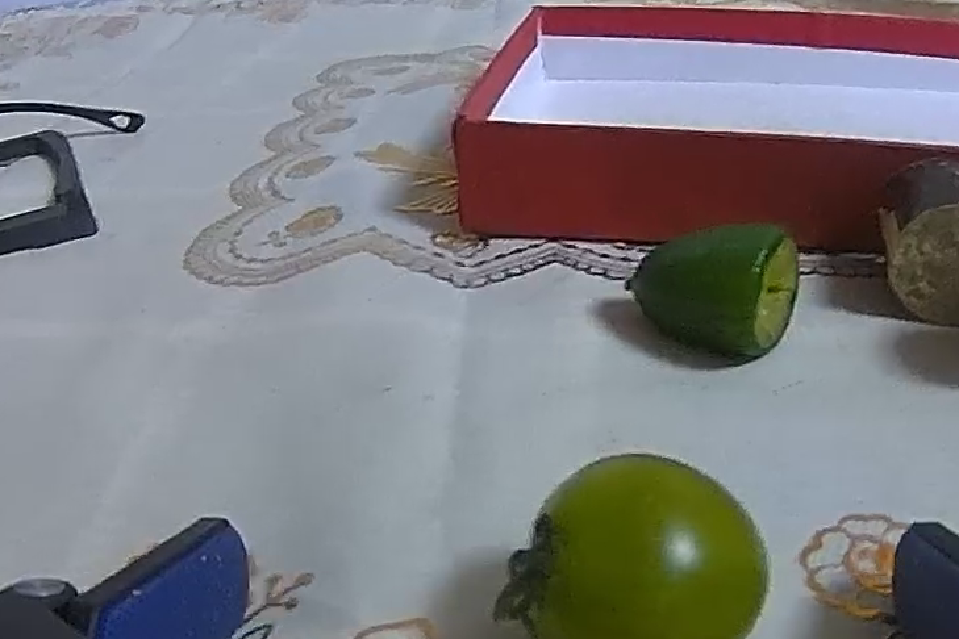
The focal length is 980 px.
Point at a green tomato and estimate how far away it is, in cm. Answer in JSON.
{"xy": [639, 579], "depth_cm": 12.4}
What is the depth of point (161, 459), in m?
0.185
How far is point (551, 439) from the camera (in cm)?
19.2
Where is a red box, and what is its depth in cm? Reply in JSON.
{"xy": [596, 92], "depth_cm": 41.6}
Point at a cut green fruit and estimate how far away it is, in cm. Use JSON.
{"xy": [720, 288], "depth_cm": 21.2}
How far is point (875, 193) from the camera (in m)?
0.260
